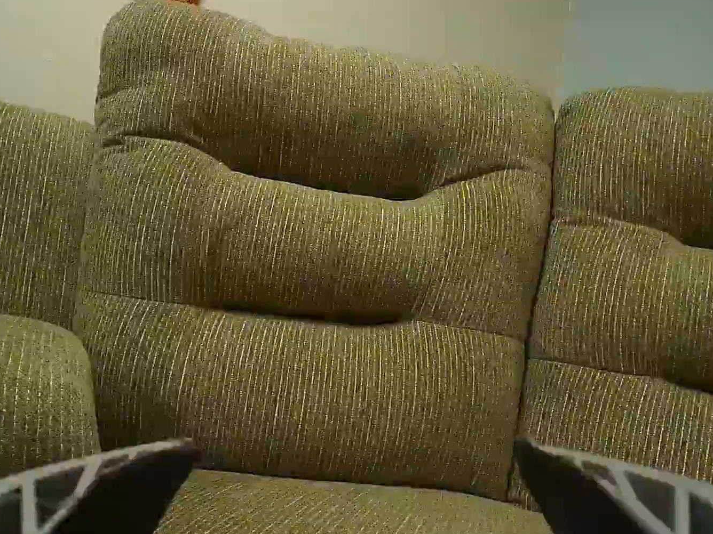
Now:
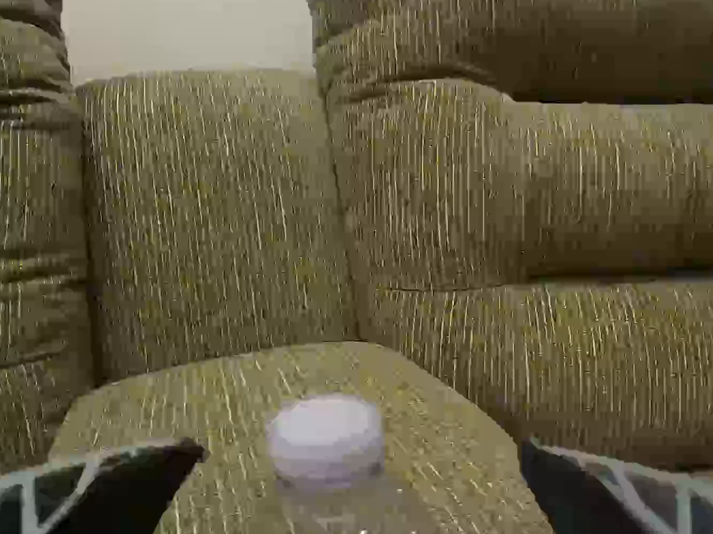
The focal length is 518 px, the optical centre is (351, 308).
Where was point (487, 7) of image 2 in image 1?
[213, 96]
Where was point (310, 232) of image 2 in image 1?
[49, 240]
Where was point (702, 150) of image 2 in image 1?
[355, 225]
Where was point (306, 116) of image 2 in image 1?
[71, 150]
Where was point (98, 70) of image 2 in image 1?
out of view
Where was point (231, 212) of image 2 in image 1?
out of view
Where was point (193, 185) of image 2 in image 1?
out of view
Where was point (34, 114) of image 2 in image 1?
out of view
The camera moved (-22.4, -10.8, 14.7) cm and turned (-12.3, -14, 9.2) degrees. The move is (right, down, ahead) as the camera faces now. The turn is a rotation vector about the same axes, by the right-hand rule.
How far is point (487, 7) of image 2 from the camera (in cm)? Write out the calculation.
In image 1: (213, 96)
Lens distortion: too large to triangulate
Estimated depth ≈ 51.6 cm
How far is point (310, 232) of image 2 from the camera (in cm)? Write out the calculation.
In image 1: (49, 240)
Lens distortion: too large to triangulate
Estimated depth ≈ 61.5 cm
